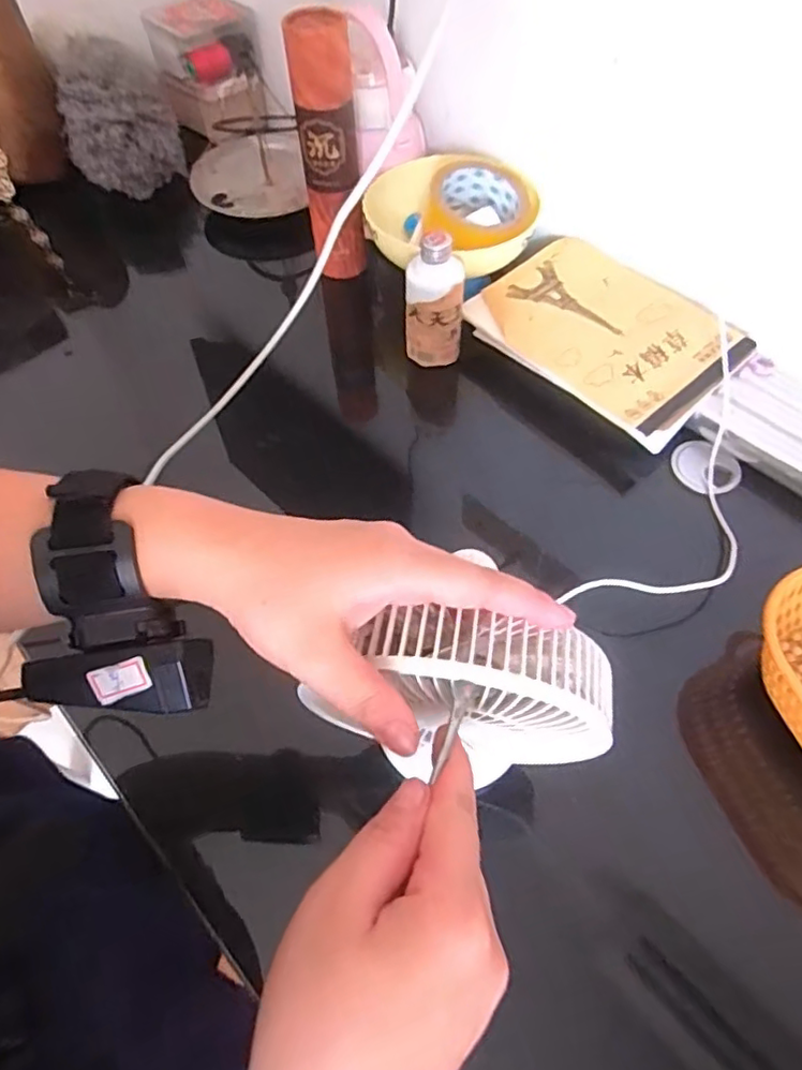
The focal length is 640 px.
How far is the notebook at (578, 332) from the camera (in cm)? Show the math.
Edges: (512, 268), (706, 398)
Physical size: about 21.6 cm
Size in the image = sqrt((706 - 512)^2 + (398 - 268)^2) = 234 px
Distance from the camera = focal length * physical size / size in the image = 640 * 21.6 / 234 = 59.1 cm
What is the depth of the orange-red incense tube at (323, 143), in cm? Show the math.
Edges: (312, 6), (345, 280)
Physical size: about 27.4 cm
Size in the image = sqrt((345 - 312)^2 + (280 - 6)^2) = 276 px
Distance from the camera = focal length * physical size / size in the image = 640 * 27.4 / 276 = 63.5 cm
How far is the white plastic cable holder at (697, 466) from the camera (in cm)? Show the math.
Edges: (670, 467), (741, 468)
Physical size: about 6.1 cm
Size in the image = sqrt((741 - 670)^2 + (468 - 467)^2) = 71 px
Distance from the camera = focal length * physical size / size in the image = 640 * 6.1 / 71 = 55.0 cm
